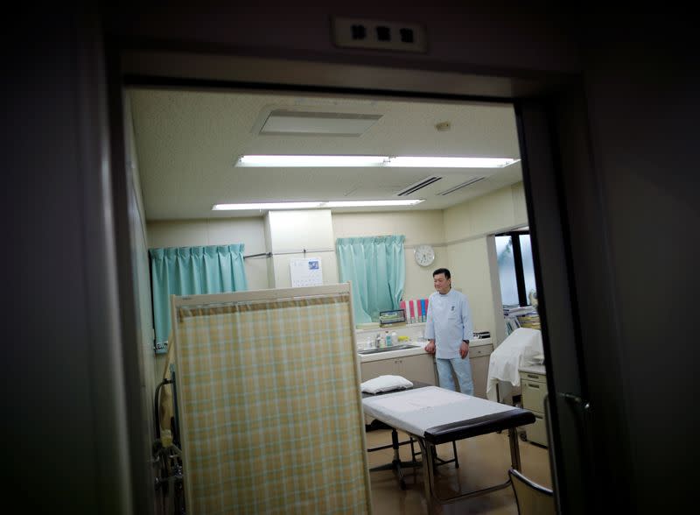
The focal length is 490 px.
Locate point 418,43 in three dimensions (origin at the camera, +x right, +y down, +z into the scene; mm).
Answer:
(186, -580, 1334)

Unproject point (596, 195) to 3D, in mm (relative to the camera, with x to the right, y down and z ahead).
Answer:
(771, -193, 1539)

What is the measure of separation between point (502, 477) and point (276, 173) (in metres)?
2.95

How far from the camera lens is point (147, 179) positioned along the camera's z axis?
3705mm

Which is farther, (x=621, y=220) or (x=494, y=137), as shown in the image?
(x=494, y=137)

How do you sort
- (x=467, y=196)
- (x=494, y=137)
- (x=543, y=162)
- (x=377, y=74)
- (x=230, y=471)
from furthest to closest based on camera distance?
(x=467, y=196) > (x=494, y=137) > (x=230, y=471) > (x=543, y=162) > (x=377, y=74)

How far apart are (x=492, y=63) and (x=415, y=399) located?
2839mm

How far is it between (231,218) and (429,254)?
255 cm

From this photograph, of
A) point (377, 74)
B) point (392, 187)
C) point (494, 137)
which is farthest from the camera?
point (392, 187)

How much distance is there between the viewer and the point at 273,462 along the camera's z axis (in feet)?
6.81

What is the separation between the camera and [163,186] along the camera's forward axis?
3949 mm

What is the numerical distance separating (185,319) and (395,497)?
7.92ft

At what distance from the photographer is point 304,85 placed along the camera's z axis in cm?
141

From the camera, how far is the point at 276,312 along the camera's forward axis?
2.17m

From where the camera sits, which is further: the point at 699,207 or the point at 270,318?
the point at 270,318

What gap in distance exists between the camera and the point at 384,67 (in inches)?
51.8

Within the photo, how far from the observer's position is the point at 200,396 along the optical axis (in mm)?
2018

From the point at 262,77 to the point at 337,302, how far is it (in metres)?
1.21

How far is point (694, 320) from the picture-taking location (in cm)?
152

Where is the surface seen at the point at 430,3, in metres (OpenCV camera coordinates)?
(0.22, -0.70, 1.36)

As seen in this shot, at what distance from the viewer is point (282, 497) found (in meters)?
2.08

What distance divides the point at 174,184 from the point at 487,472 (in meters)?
3.41

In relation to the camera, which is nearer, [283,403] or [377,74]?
[377,74]
